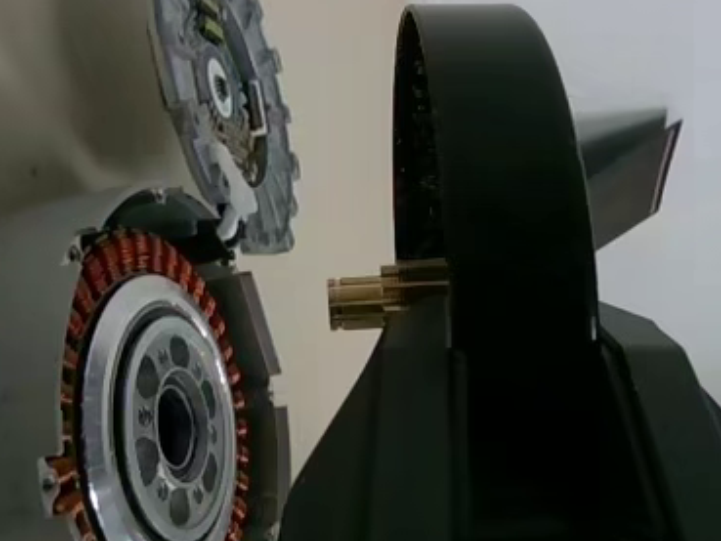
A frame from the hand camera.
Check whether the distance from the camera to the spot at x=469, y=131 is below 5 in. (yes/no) yes
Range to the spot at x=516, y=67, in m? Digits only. 0.082
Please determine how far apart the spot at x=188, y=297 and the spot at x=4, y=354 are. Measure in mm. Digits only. 57
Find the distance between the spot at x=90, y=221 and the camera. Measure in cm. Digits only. 13.4
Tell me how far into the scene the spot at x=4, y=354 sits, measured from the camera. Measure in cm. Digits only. 11.4
